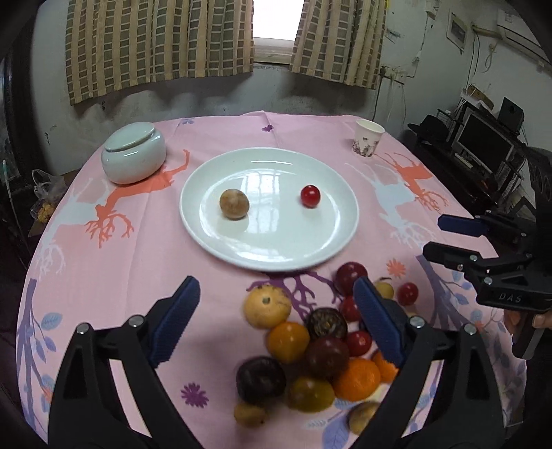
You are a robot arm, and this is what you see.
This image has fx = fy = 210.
Prompt: Say how much deeper the point at (100, 174) sits than the point at (161, 213).
Response: Approx. 5.0 cm

Prompt: Say how much deeper the point at (371, 212) sits than the point at (233, 283).
Response: Approx. 10.8 cm

Prompt: Say how much deeper the point at (423, 71) sits than the point at (258, 159).
Response: Approx. 48.9 cm

Prompt: Tell me the distance from the viewpoint to the point at (129, 186).
Response: Approx. 32.5 cm

